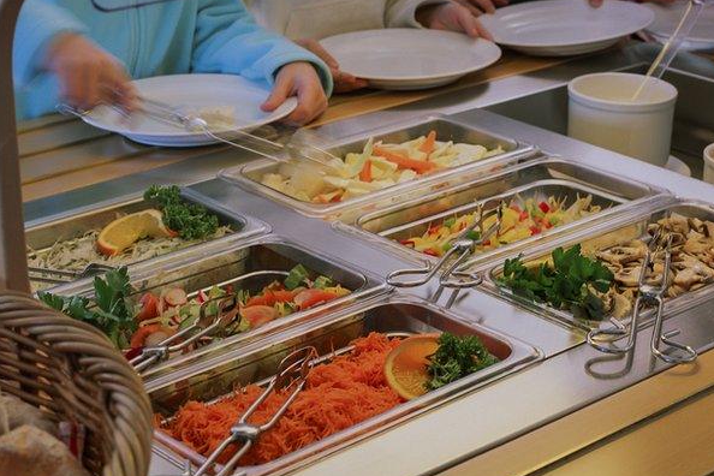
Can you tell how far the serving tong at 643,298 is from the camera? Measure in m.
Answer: 1.691 m
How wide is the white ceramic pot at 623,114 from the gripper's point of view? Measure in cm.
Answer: 11.7 cm
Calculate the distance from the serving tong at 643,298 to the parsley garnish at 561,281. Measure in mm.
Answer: 73 mm
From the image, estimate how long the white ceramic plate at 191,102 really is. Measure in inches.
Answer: 8.8 in
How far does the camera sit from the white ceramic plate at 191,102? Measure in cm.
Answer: 207.4 cm
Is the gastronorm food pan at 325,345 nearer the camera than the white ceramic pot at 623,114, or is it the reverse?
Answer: the gastronorm food pan
